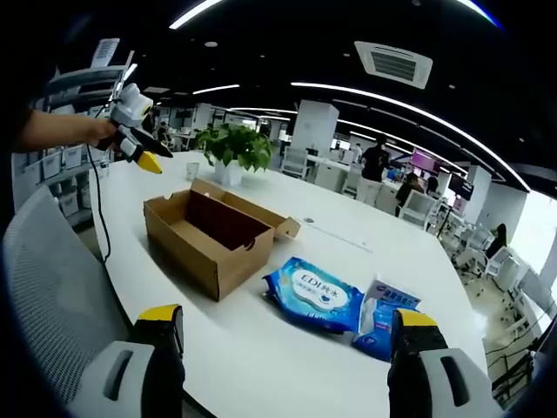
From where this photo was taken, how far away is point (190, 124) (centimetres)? Around 495.6 cm
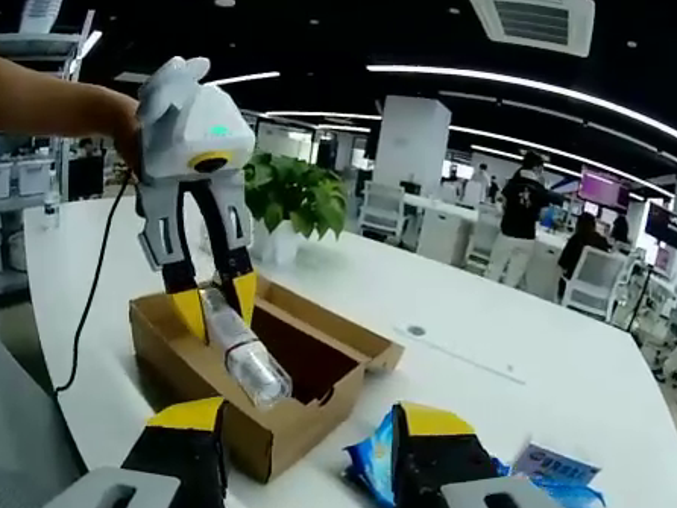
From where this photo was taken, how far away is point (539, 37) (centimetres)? Around 173.0 cm
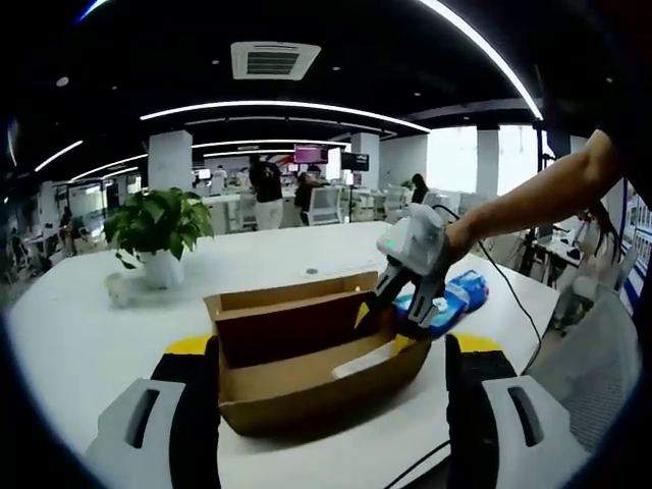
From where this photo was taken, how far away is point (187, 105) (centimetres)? Around 264.4 cm
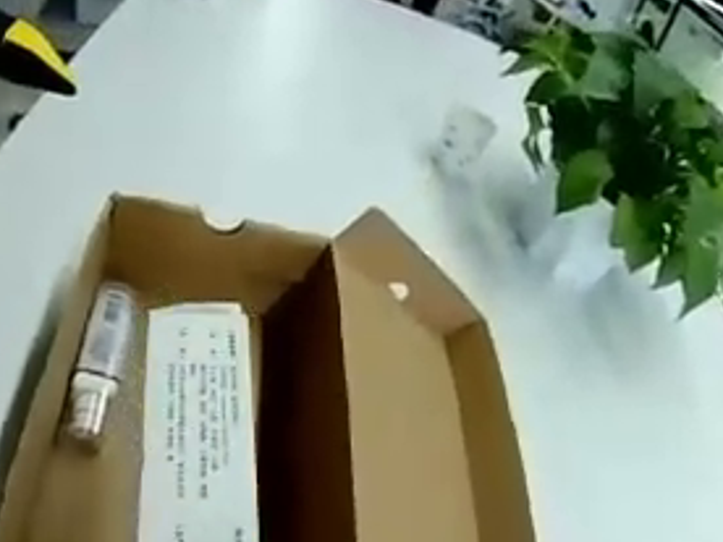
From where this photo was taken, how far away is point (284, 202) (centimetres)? Around 54.9 cm
